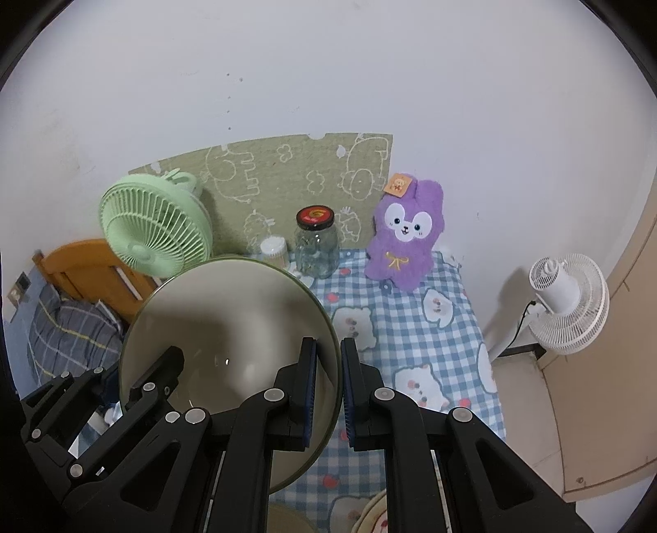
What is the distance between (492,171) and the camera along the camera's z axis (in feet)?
1.394

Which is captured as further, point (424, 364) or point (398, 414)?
point (424, 364)

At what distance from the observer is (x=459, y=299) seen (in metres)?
0.478

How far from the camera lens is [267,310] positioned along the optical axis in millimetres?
147

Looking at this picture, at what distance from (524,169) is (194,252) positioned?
2.270 feet

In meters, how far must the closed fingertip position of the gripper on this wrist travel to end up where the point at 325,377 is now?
0.019

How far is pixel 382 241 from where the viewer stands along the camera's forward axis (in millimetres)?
473

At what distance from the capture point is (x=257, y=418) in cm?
6.6

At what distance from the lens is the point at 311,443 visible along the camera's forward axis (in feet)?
0.322

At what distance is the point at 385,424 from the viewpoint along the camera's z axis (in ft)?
0.228

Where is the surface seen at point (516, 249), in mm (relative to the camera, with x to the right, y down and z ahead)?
(544, -92, 571)

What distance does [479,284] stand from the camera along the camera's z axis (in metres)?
0.676

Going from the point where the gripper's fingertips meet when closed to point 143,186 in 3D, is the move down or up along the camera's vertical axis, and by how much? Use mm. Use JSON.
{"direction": "up", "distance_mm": 161}

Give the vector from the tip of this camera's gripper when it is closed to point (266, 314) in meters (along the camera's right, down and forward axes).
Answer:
(-0.037, -0.016, 0.019)

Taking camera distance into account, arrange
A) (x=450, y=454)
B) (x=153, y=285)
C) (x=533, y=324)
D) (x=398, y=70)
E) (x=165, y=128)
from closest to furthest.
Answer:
(x=450, y=454) < (x=398, y=70) < (x=165, y=128) < (x=533, y=324) < (x=153, y=285)

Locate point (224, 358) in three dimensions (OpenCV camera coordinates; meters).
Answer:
(-0.070, 0.053, 0.157)

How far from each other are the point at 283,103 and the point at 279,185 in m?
0.171

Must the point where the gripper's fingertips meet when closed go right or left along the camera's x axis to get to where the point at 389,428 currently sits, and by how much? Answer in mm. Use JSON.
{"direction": "right", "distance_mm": 18}

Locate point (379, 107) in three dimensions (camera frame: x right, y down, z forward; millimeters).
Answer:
(94, -308, 363)

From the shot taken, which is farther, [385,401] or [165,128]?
[165,128]

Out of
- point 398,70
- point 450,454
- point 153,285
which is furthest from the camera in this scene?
point 153,285

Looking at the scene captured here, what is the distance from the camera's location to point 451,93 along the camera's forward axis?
0.323 metres

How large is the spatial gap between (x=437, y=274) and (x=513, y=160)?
1.080ft

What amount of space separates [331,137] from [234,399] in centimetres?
43.7

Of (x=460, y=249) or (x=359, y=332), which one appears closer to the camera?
(x=359, y=332)

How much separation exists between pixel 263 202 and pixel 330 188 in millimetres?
147

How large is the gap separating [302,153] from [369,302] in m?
0.317
